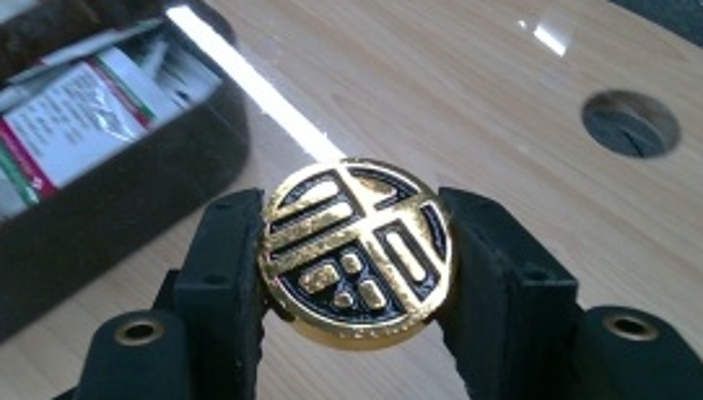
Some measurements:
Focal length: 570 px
farther from viewpoint the spot at pixel [514, 359] vs the spot at pixel [665, 271]: The spot at pixel [665, 271].
the spot at pixel [328, 393] z-depth: 22.4 centimetres.
the spot at pixel [206, 94] distance from viewpoint: 23.6 centimetres.
sensor-to-spot at pixel [149, 14] distance: 28.4 centimetres.
depth reading for the spot at pixel [32, 372]: 22.2 centimetres.
